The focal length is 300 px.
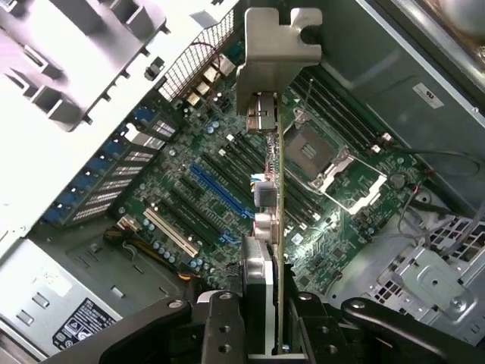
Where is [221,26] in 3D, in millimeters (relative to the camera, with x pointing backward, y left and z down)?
(-299, 21, -161)

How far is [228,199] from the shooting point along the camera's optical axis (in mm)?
380

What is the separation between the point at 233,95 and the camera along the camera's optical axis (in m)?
0.384

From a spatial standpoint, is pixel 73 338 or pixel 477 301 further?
pixel 477 301

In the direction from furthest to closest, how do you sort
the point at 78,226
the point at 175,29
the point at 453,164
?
the point at 453,164 → the point at 78,226 → the point at 175,29

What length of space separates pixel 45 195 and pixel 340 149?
328 millimetres

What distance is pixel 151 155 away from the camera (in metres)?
0.368

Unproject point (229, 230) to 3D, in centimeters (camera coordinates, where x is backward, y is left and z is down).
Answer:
(-39.3, 1.6, 5.9)

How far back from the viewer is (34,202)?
0.238 meters

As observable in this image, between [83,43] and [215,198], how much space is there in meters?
0.269

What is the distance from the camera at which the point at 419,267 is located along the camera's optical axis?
31.9cm

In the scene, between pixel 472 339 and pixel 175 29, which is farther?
pixel 472 339

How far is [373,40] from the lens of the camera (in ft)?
0.893

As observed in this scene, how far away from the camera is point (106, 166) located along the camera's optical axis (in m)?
0.277

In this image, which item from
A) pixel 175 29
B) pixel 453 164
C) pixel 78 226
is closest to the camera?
pixel 175 29

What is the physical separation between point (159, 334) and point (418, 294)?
33.0 centimetres

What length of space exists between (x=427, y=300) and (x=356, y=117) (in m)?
0.232

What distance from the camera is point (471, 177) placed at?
33.6 centimetres

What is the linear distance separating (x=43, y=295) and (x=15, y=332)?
4.0cm

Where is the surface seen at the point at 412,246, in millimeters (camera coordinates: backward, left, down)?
(-412, -238, 85)

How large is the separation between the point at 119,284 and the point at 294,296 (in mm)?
228

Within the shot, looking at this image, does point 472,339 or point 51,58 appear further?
point 51,58

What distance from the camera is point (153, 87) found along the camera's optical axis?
239 mm
